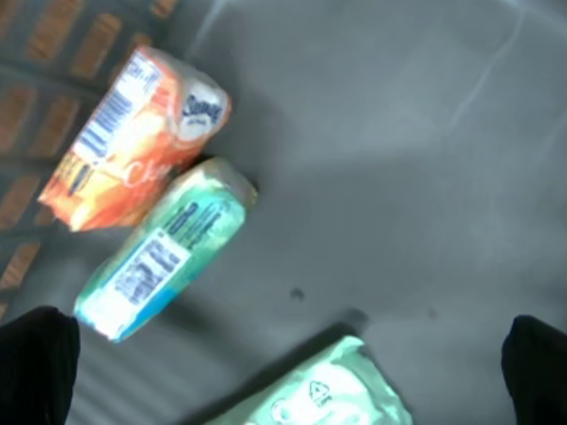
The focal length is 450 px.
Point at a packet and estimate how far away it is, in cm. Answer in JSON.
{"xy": [163, 110], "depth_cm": 16.8}
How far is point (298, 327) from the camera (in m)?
0.21
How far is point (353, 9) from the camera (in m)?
0.21
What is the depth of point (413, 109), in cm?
20.3
